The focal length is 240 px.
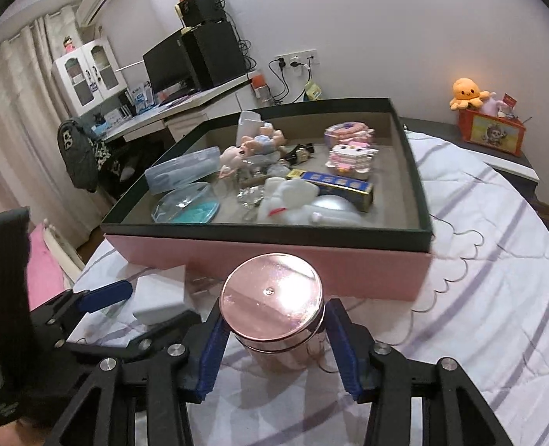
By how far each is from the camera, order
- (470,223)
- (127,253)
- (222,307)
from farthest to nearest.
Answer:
(127,253) > (470,223) > (222,307)

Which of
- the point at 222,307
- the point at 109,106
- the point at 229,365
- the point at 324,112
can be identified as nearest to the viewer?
the point at 222,307

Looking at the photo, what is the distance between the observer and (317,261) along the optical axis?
0.12 meters

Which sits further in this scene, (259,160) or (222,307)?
(259,160)

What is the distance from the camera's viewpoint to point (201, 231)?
0.476 feet

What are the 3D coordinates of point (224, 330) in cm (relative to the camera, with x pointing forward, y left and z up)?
(9.6, 2.2, -4.6)

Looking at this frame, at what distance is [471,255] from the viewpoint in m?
0.13

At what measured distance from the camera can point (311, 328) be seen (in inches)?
3.48

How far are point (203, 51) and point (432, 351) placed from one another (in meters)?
1.34

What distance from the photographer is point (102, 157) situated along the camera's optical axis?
54.42 inches

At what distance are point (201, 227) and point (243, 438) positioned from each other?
0.423 ft

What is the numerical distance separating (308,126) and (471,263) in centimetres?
25.2

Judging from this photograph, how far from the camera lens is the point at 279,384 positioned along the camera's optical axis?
11.4cm

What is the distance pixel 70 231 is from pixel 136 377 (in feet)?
8.55

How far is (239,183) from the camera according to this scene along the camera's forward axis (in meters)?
0.26

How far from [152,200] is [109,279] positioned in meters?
0.11

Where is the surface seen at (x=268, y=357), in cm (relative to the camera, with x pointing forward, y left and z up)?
(9.7, 0.3, -6.1)

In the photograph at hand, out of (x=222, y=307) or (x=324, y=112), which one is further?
(x=324, y=112)

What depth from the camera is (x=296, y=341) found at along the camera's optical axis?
0.286ft

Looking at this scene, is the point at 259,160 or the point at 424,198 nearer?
the point at 424,198

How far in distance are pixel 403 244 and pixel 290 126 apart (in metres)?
0.25

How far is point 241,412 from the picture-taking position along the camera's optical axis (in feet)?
0.34

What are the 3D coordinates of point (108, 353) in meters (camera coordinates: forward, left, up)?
(0.089, 0.088, -0.066)
